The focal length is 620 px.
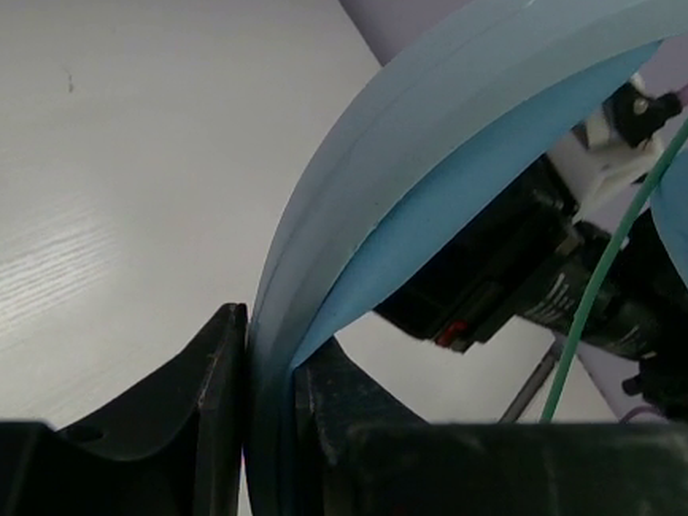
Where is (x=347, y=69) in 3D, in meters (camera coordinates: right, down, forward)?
(0.003, -0.243, 0.797)

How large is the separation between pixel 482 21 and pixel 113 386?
0.415 metres

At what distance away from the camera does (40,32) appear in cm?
51.9

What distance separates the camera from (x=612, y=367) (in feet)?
2.763

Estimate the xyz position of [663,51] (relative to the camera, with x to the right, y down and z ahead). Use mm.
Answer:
(335, -218, 675)

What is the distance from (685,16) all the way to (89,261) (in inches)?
17.80

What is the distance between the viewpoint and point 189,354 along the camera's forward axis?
0.353ft

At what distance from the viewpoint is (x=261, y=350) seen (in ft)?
0.355

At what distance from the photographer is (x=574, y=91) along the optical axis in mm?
104

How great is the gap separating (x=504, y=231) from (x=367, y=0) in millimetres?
643

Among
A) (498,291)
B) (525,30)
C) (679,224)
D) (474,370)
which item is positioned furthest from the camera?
(474,370)

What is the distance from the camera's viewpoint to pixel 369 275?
10.8cm

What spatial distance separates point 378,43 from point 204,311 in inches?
19.88

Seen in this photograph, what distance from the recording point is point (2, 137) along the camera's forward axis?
18.08 inches

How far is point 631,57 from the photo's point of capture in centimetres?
10.1

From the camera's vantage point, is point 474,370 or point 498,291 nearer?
point 498,291

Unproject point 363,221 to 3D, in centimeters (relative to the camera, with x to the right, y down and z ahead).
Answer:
(0.3, -0.6, 9.8)

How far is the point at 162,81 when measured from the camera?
23.16 inches

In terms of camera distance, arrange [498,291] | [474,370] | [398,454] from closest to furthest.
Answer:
[398,454], [498,291], [474,370]

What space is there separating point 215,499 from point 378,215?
0.048 m

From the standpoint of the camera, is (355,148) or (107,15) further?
(107,15)

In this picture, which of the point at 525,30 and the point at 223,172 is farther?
the point at 223,172

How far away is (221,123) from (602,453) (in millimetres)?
616
